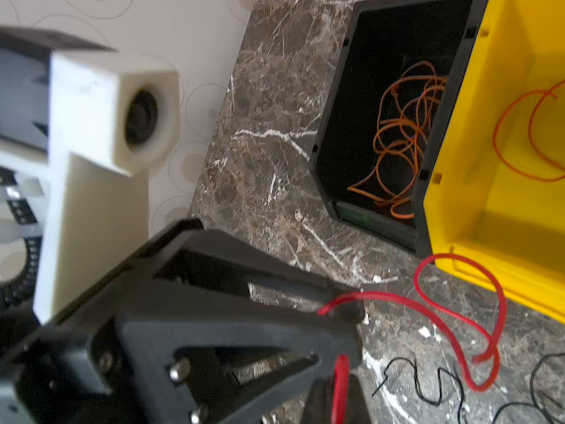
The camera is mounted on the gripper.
Along the camera's viewing axis, the surface at (x=541, y=167) is 8 in out.
The distance between the camera and the surface at (x=555, y=5) comes out to 7 in.
In the depth comparison of the surface at (x=467, y=75) and the surface at (x=339, y=294), the closer one is the surface at (x=339, y=294).
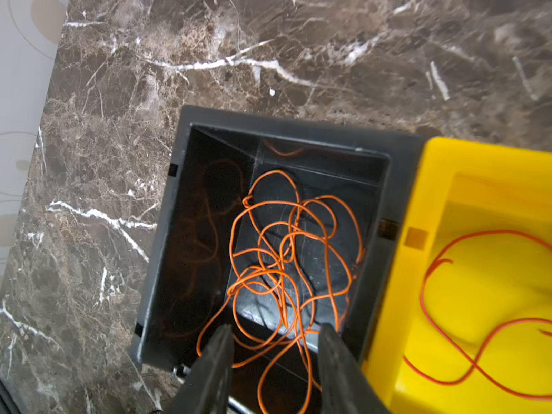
Along the camera's viewing axis, the surface at (x=164, y=312) is 6 in out.
The distance between the camera and the surface at (x=326, y=235) comes out to 6 in.
In the depth comparison of the surface at (x=285, y=131) and the surface at (x=458, y=311), the closer one is the surface at (x=285, y=131).
